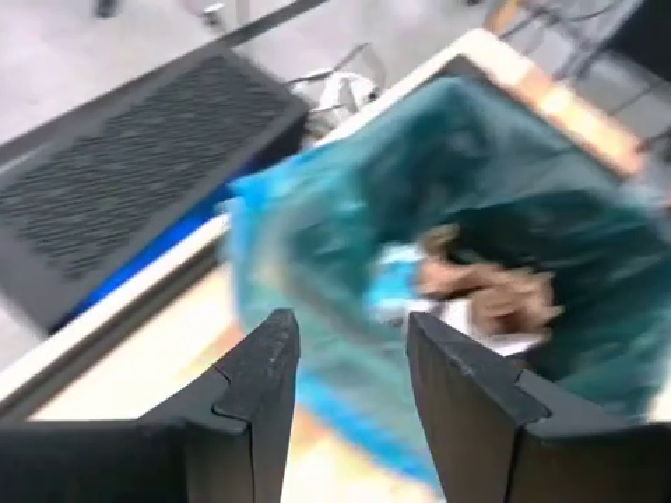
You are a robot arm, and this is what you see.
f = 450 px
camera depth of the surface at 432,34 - 2.151 m
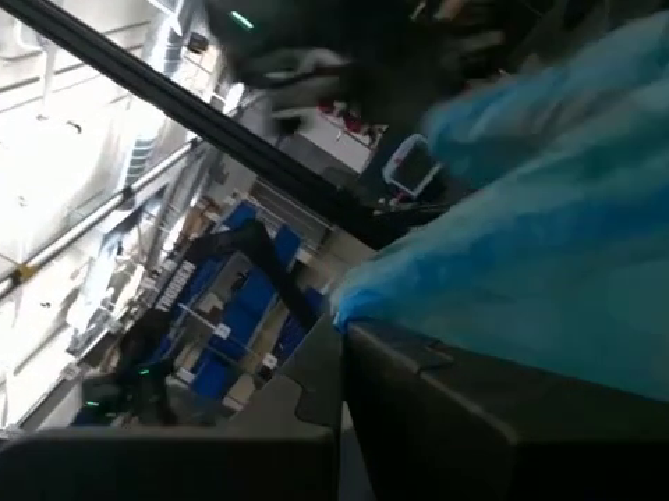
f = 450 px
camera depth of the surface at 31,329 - 4.261 m
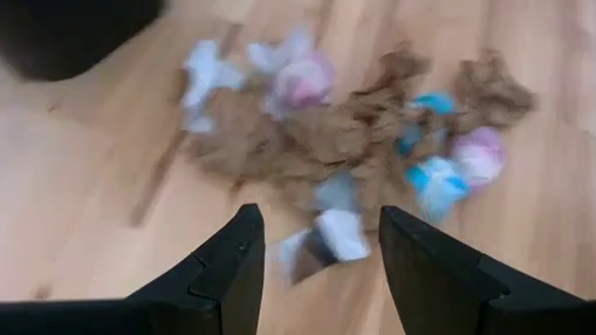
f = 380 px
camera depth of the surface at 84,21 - 0.259 m
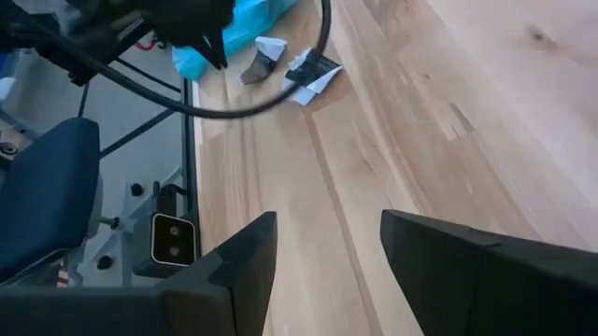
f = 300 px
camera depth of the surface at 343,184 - 0.237 m
